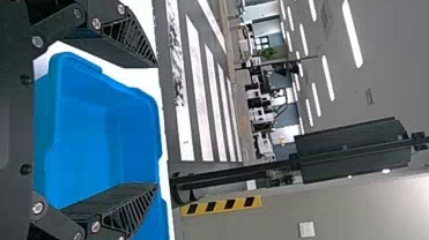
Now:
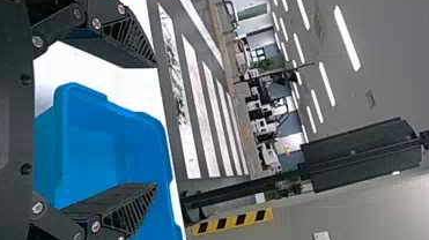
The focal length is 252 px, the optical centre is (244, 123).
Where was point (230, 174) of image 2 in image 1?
[224, 160]
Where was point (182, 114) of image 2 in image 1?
[180, 96]
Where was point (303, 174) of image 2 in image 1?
[293, 165]
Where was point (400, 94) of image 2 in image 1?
[399, 94]
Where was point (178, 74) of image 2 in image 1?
[179, 55]
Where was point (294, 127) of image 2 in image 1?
[291, 119]
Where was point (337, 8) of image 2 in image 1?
[345, 2]
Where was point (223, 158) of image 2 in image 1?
[218, 143]
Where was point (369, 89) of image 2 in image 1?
[369, 87]
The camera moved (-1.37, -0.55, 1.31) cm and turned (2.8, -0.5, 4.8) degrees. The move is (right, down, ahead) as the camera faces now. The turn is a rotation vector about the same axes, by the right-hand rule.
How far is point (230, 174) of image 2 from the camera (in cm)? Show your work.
In image 1: (224, 160)
Lens distortion: small
Corrected for the turn = (224, 160) rotated by (-2.8, 0.5, -4.8) degrees = (230, 174)
Parallax in x = 230 - 230 = 0 px, too small to triangulate
Depth by eye ≈ 457.5 cm
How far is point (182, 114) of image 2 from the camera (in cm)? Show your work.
In image 1: (180, 96)
Lens distortion: small
Corrected for the turn = (180, 96) rotated by (-2.8, 0.5, -4.8) degrees = (181, 114)
Parallax in x = 181 - 182 = -1 px, too small to triangulate
Depth by eye ≈ 298.4 cm
